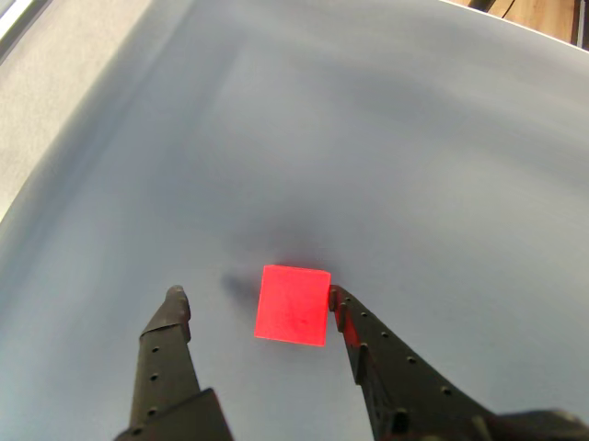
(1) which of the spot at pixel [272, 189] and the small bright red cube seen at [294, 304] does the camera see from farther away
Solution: Measured from the camera, the farther of the spot at pixel [272, 189] and the small bright red cube seen at [294, 304] is the spot at pixel [272, 189].
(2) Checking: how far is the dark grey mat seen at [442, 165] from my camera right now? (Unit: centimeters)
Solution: The dark grey mat seen at [442, 165] appears at a camera distance of 16.9 cm.
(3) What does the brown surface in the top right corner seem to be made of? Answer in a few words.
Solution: It looks like wood
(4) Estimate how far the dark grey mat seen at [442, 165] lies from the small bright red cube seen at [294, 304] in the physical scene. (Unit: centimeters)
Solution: From the small bright red cube seen at [294, 304] to the dark grey mat seen at [442, 165] it is 14.8 cm.
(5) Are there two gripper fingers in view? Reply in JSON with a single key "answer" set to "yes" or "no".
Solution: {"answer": "yes"}
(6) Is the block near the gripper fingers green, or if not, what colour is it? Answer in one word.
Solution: Red
